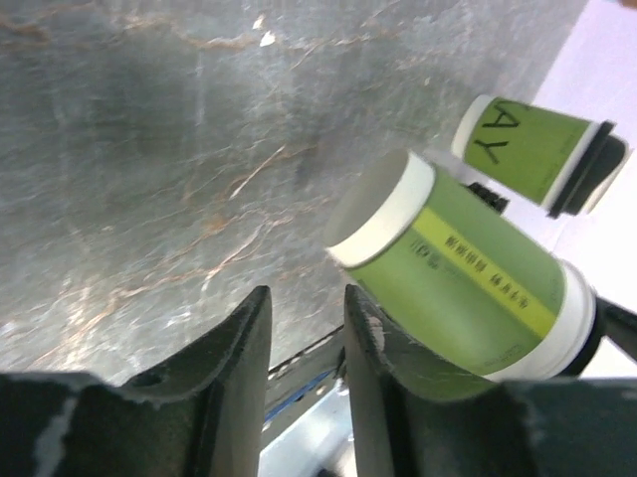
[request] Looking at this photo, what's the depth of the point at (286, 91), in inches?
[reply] 6.7 inches
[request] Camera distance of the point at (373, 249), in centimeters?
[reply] 19.2 centimeters
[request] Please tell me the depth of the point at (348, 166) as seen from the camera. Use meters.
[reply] 0.252 meters
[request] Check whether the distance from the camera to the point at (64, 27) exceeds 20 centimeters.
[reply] no
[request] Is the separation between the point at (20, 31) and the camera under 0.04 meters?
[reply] no
